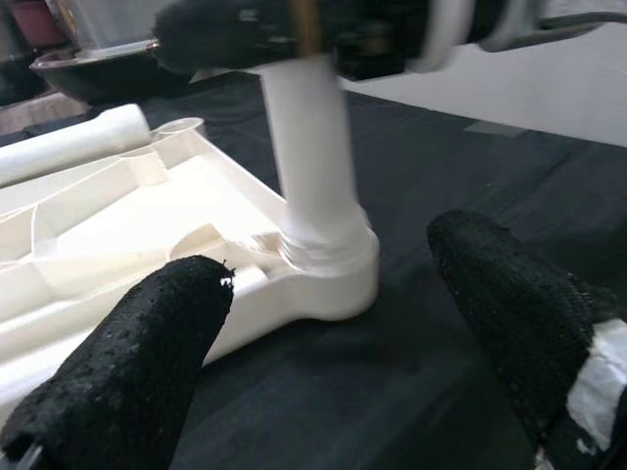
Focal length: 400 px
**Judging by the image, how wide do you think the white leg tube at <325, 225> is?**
3.5cm.

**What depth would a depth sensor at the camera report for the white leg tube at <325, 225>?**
19.8cm.

